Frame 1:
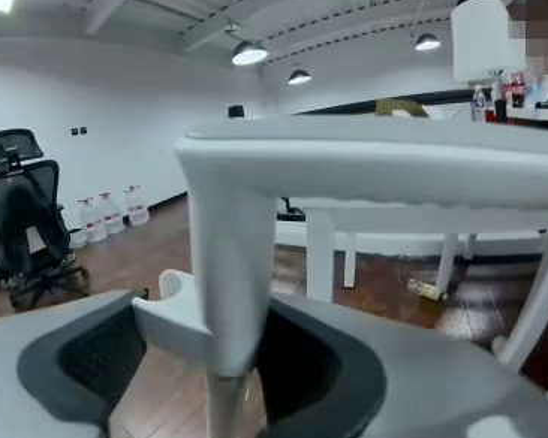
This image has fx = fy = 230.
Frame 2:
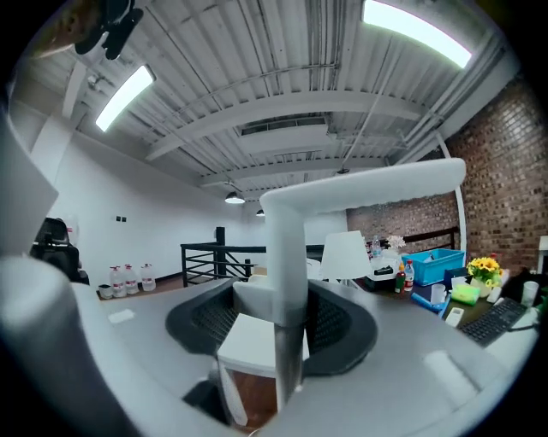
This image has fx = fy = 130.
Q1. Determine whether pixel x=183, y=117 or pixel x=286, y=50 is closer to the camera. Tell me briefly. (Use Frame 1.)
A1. The nearer to the camera, of pixel x=183, y=117 and pixel x=286, y=50, is pixel x=183, y=117.

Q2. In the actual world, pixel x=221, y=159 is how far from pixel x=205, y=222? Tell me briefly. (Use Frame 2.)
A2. Between pixel x=221, y=159 and pixel x=205, y=222, the distance is 6.9ft.

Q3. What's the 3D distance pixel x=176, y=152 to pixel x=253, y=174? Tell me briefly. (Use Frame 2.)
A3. The direct distance between pixel x=176, y=152 and pixel x=253, y=174 works out to 6.7ft.

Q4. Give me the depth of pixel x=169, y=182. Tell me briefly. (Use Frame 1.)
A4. The estimated depth of pixel x=169, y=182 from the camera is 11.2ft.

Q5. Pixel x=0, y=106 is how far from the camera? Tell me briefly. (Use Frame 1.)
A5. The distance from the camera to pixel x=0, y=106 is 3.3ft.

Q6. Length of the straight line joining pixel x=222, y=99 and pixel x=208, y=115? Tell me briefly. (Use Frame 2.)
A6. Measured in 3D, the distance from pixel x=222, y=99 to pixel x=208, y=115 is 1.2ft.

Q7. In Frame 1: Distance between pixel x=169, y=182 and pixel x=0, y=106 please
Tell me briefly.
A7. A string stretched from pixel x=169, y=182 to pixel x=0, y=106 would measure 8.7ft.

